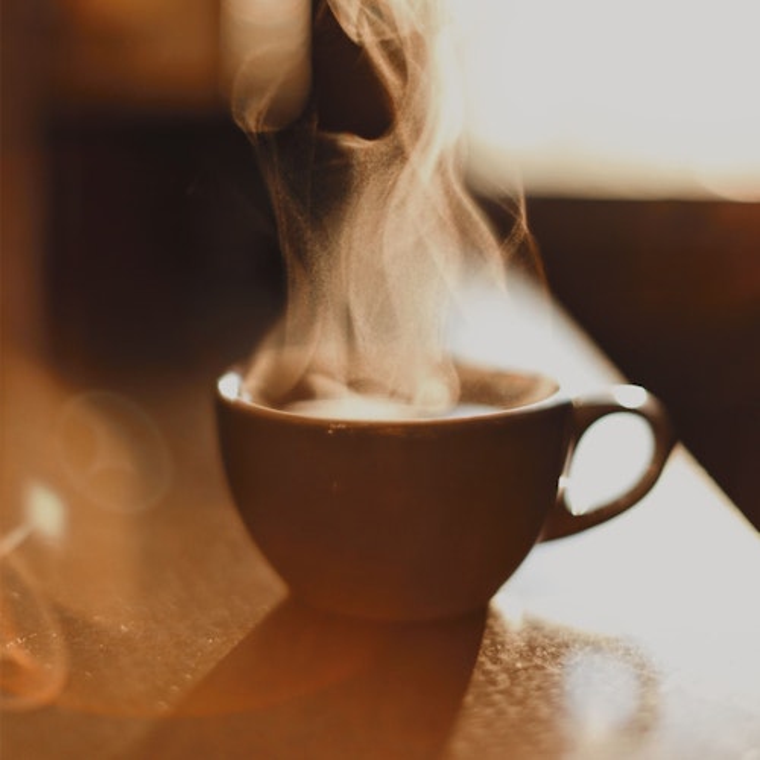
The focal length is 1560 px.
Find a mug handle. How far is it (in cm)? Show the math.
Location: (581, 426)
Endpoints: (561, 537), (646, 391)
Apparent span = sqrt((646 - 561)**2 + (537 - 391)**2) = 169 px
Real span ~ 4.8 cm
Distance from the camera = focal length * real span / apparent span = 1560 * 4.8 / 169 = 44.3 cm
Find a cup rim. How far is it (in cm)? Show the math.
Location: (289, 417)
Endpoints: (222, 402), (566, 399)
Apparent span = sqrt((566 - 222)**2 + (402 - 399)**2) = 344 px
Real span ~ 9.4 cm
Distance from the camera = focal length * real span / apparent span = 1560 * 9.4 / 344 = 42.6 cm
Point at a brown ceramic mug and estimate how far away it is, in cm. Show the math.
Location: (418, 490)
Endpoints: (240, 513), (665, 458)
Apparent span = sqrt((665 - 240)**2 + (513 - 458)**2) = 429 px
Real span ~ 11.1 cm
Distance from the camera = focal length * real span / apparent span = 1560 * 11.1 / 429 = 40.4 cm
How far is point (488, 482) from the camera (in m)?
0.402
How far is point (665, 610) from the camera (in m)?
0.428
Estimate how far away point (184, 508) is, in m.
0.506
